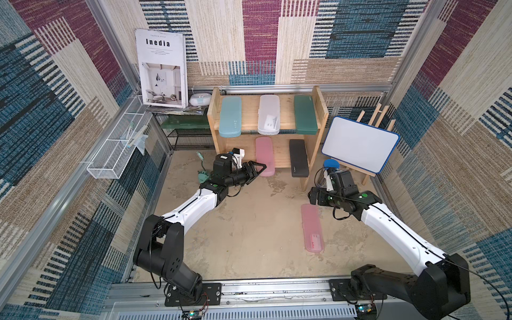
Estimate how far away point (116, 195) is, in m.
0.81
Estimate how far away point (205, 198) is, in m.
0.59
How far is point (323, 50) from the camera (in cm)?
84.0
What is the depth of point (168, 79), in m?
0.81
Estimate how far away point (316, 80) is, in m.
0.96
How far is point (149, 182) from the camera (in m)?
1.06
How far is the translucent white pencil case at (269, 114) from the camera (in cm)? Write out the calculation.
Actual size ≈ 7.6 cm
Endpoints: (258, 114), (280, 114)
Size in pixels = 280 - 258 = 22 px
Focal length ≈ 200 px
Depth = focal length · actual size / size in pixels = 200 · 7.6 / 22 = 69.1 cm
